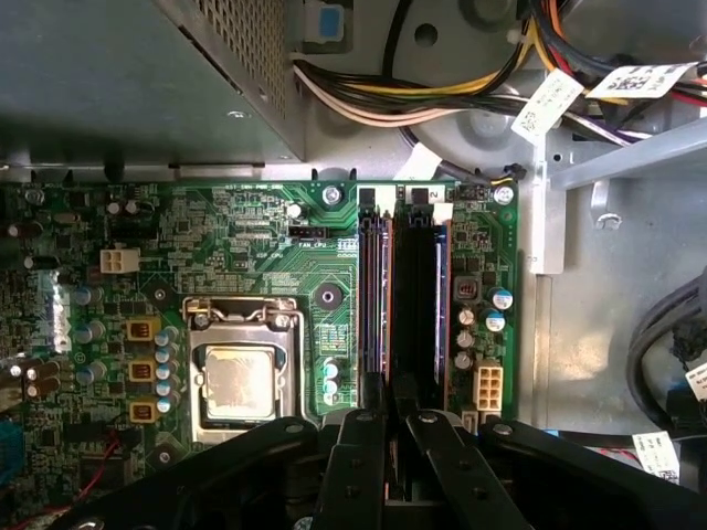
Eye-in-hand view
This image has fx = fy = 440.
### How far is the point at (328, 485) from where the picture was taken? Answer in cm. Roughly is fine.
8

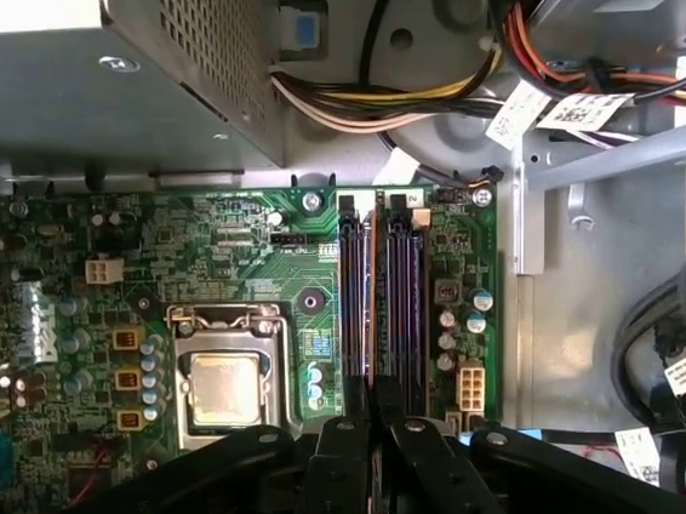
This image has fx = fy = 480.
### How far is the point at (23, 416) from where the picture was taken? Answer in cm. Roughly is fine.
22

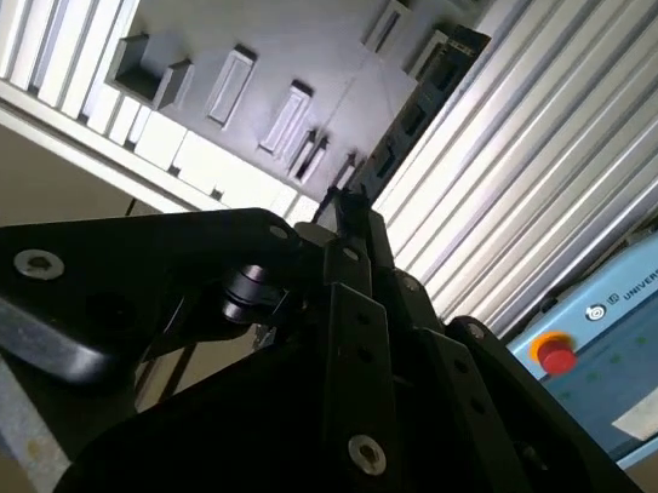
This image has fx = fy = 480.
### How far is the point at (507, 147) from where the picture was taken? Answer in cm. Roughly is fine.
38

